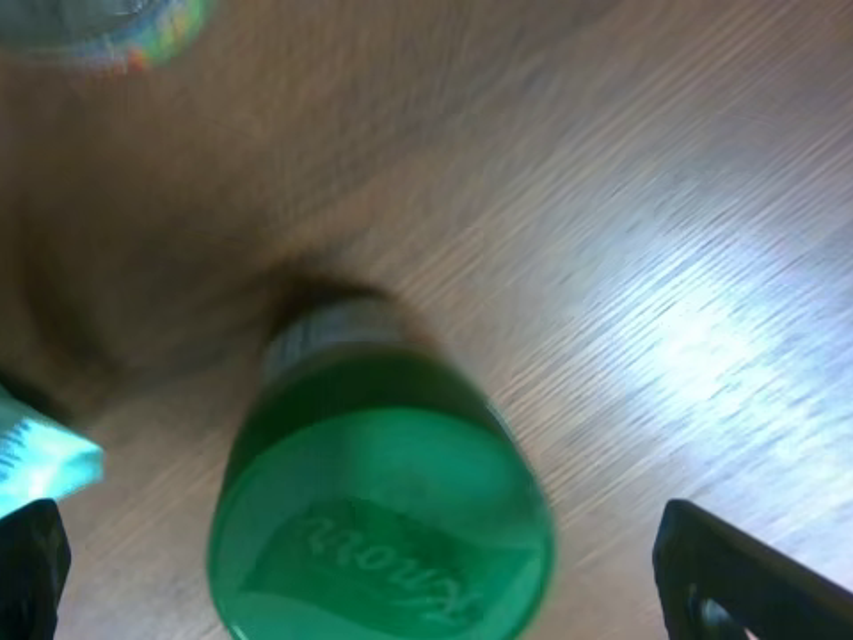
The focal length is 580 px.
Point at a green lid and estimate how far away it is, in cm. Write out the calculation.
Position in the image: (382, 543)
Edge pixels: (215, 524), (551, 524)
Apparent size = 551 - 215 = 336 px
Real size ≈ 6.1 cm
Distance from the camera = focal length * real size / apparent size = 580 * 6.1 / 336 = 10.5 cm
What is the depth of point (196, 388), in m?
0.183
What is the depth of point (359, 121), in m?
0.164
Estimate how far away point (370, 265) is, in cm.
17.6
